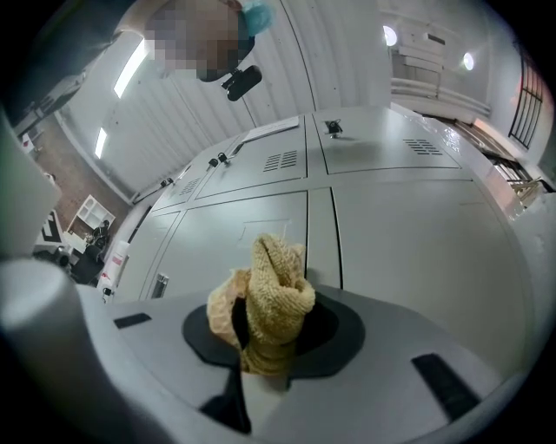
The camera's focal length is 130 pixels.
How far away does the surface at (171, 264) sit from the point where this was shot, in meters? 0.182
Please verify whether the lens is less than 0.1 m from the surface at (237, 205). No.
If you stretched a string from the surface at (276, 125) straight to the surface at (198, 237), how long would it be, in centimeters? 47.0
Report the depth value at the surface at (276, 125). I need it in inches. 17.1
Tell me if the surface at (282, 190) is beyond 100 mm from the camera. Yes.
